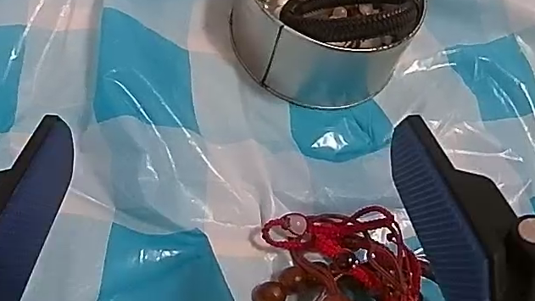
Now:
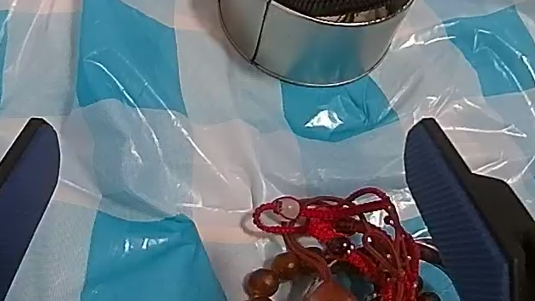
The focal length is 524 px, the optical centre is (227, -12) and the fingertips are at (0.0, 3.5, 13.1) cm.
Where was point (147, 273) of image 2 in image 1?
[162, 284]
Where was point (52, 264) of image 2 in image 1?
[71, 274]
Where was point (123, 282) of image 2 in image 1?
[139, 292]
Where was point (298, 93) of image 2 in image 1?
[305, 115]
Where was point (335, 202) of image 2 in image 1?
[341, 219]
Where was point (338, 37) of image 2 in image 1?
[346, 62]
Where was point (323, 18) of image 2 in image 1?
[332, 43]
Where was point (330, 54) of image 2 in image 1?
[337, 78]
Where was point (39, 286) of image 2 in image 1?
[59, 296]
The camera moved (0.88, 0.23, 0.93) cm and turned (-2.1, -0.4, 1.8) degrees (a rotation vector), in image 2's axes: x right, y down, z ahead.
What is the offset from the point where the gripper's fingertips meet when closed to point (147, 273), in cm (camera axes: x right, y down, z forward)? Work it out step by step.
Same point in image 1: (162, 284)
Lens distortion: too large to triangulate
Estimated depth ~ 15.9 cm
Right of the camera ~ -2.8 cm
Down from the camera ~ 9.8 cm
From the fingertips = (right, down, depth) - fingertips = (-2.8, 9.8, 15.9) - (0.0, 3.5, 13.1) = (-2.8, 6.3, 2.8) cm
If I closed now, would that point be between the fingertips? no
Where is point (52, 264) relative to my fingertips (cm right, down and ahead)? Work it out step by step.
Same point in image 1: (71, 274)
Lens distortion: too large to triangulate
Estimated depth ~ 15.7 cm
Right of the camera ~ -6.1 cm
Down from the camera ~ 9.6 cm
From the fingertips = (right, down, depth) - fingertips = (-6.1, 9.6, 15.7) - (0.0, 3.5, 13.1) = (-6.1, 6.1, 2.6) cm
If I closed now, would that point be between the fingertips? no
